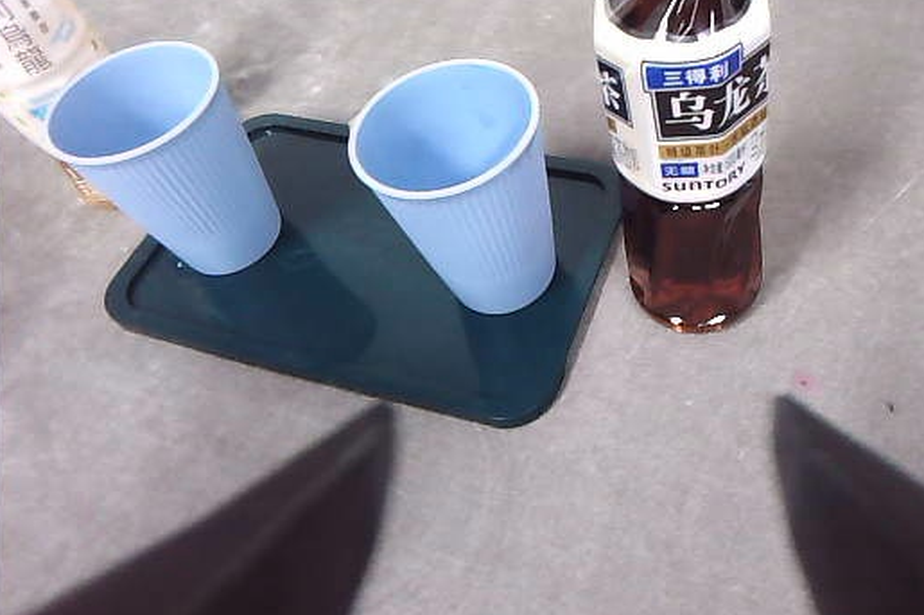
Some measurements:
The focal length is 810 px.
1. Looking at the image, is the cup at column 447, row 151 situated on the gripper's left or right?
left
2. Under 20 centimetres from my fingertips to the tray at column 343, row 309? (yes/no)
no
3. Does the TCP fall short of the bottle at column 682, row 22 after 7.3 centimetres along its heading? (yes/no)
yes
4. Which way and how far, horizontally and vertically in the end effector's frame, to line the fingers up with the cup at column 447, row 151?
6.4 centimetres left, 3.3 centimetres down
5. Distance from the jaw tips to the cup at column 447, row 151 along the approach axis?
about 27.2 centimetres
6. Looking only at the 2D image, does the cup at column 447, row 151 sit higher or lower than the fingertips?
higher
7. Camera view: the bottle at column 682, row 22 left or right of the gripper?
right
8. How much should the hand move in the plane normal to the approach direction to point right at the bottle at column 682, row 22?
3.2 centimetres right, 4.1 centimetres up
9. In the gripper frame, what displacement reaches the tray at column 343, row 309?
12.3 centimetres left, 11.9 centimetres down, 27.4 centimetres forward
